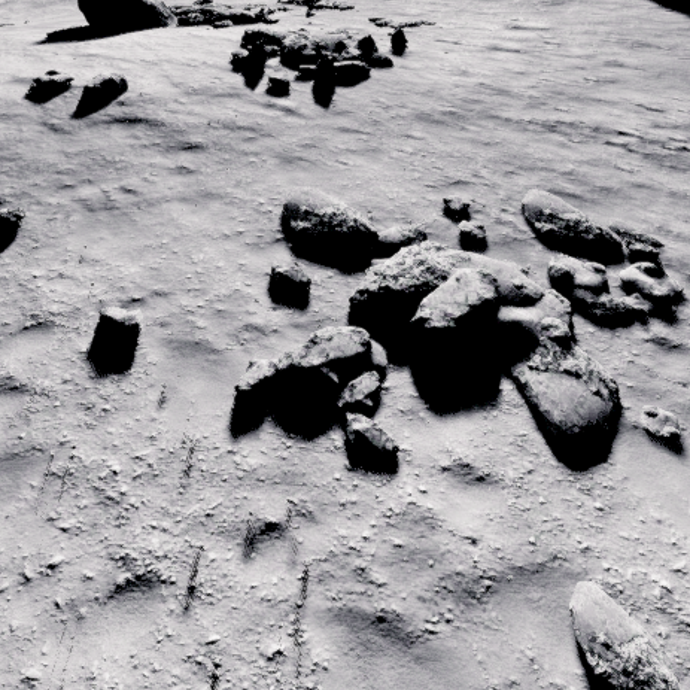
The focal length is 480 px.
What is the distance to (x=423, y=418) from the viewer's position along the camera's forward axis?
6.23 meters

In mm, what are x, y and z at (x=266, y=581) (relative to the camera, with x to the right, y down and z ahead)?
(-799, 2340, 4712)

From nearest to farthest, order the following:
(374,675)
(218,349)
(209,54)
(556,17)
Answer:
(374,675) → (218,349) → (209,54) → (556,17)

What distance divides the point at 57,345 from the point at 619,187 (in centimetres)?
1155

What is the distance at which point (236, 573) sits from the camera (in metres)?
4.74

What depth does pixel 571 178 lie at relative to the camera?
11038 millimetres

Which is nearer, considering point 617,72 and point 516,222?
point 516,222

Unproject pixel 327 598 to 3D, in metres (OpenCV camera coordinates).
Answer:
(-0.19, 2.45, 4.67)

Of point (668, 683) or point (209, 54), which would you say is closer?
point (668, 683)

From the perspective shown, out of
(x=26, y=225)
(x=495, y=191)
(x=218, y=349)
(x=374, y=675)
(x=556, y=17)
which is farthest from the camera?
(x=556, y=17)

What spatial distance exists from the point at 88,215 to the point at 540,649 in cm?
937

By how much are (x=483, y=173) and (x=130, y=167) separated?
7.71 metres

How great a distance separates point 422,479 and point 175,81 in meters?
13.2

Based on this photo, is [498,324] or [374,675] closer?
[374,675]

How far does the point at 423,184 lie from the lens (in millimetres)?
10276

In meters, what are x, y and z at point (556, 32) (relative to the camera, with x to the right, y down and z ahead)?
(7.98, -11.96, 18.70)

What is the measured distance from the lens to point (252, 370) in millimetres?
6180

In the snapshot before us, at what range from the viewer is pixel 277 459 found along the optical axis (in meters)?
5.59

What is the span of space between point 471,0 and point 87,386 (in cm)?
2603

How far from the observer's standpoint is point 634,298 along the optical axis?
8334mm

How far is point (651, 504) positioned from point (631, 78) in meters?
14.9

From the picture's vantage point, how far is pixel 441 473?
572 centimetres

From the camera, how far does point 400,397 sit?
6.41 metres
